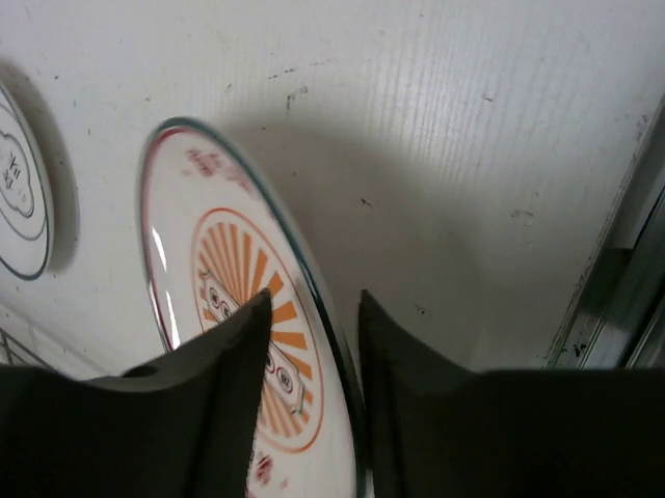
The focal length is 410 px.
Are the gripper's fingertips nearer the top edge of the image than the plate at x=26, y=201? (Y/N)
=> N
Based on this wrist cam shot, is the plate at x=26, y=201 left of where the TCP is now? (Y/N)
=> Y
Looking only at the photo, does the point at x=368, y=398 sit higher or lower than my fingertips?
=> lower
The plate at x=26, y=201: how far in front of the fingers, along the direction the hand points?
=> 169 mm
